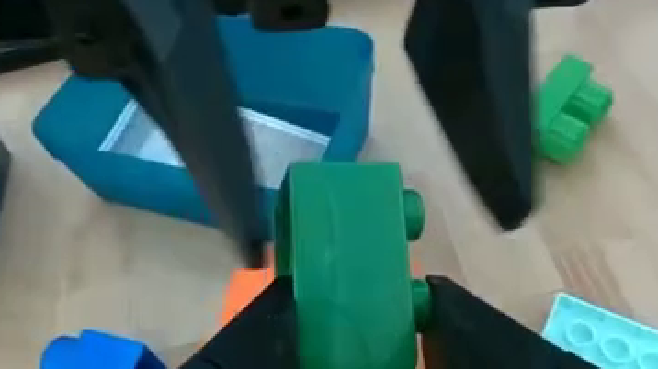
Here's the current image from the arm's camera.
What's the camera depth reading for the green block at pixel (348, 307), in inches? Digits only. 3.7
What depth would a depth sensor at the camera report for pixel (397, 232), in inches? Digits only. 4.0
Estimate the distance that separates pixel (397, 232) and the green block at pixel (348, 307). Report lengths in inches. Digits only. 0.6
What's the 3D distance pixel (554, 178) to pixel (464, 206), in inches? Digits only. 2.2
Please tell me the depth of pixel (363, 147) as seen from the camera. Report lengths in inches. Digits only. 15.4
